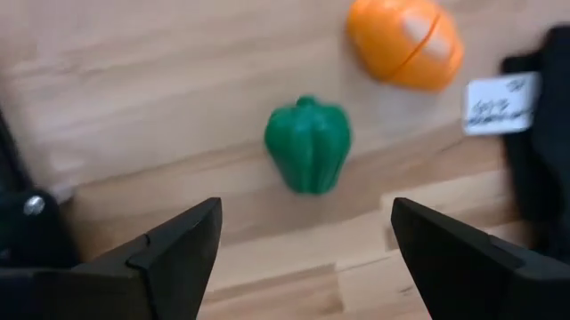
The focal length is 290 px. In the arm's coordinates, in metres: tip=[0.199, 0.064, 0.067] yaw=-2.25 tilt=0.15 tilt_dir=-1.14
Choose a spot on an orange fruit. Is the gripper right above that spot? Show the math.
Orange fruit: at (405, 42)
Going straight down, the gripper lands at: (299, 178)
Error right in the picture: about 0.057 m
Error up in the picture: about 0.071 m
Picture right, in the arm's axes = (cos(yaw), sin(yaw)) = (cos(-2.25), sin(-2.25)) = (-0.628, -0.778)
Picture up, in the arm's axes = (-sin(yaw), cos(yaw)) = (0.778, -0.628)
Move = error right * picture right + error up * picture up = 0.057 * (-0.628, -0.778) + 0.071 * (0.778, -0.628) = (0.019, -0.089) m
New position = tip + move = (0.199, 0.064) + (0.019, -0.089) = (0.218, -0.025) m
Distance to move = sqrt(0.019^2 + (-0.089)^2) = 0.091 m
Lined up (within 0.02 m)? 0.091 >= 0.02, so no
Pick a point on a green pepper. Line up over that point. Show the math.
Green pepper: at (308, 153)
Going straight down, the gripper lands at: (299, 178)
Error right in the picture: about 0.004 m
Error up in the picture: about 0.015 m
Picture right, in the arm's axes = (cos(yaw), sin(yaw)) = (cos(-2.25), sin(-2.25)) = (-0.628, -0.778)
Picture up, in the arm's axes = (-sin(yaw), cos(yaw)) = (0.778, -0.628)
Move = error right * picture right + error up * picture up = 0.004 * (-0.628, -0.778) + 0.015 * (0.778, -0.628) = (0.009, -0.013) m
New position = tip + move = (0.199, 0.064) + (0.009, -0.013) = (0.208, 0.051) m
Distance to move = sqrt(0.009^2 + (-0.013)^2) = 0.016 m
Lined up before moving (within 0.02 m)? 0.016 < 0.02, so yes
